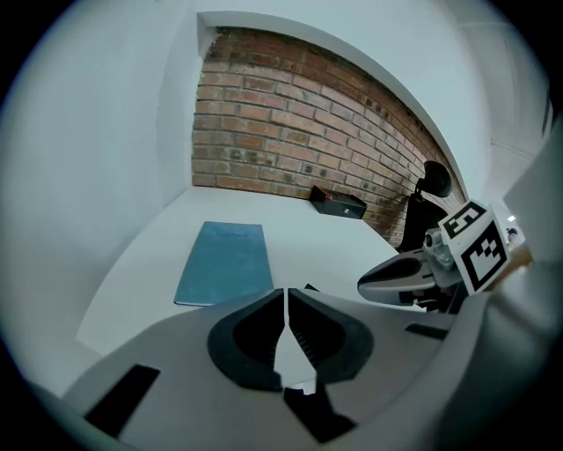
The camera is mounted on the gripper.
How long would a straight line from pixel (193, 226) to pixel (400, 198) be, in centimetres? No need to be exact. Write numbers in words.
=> one hundred twenty-one centimetres
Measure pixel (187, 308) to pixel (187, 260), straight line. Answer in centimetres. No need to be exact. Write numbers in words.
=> nine centimetres
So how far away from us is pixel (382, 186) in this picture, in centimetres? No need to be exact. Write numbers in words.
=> seventy centimetres
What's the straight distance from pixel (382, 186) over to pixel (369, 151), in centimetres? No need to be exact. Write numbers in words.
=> twenty-six centimetres
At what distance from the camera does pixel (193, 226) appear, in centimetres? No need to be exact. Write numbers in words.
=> thirty centimetres
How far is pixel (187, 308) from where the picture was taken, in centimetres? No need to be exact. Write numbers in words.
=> fourteen centimetres
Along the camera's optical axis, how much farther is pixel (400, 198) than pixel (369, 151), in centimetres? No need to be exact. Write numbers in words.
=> twenty-one centimetres
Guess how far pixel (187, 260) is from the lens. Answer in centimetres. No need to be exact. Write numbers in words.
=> twenty centimetres
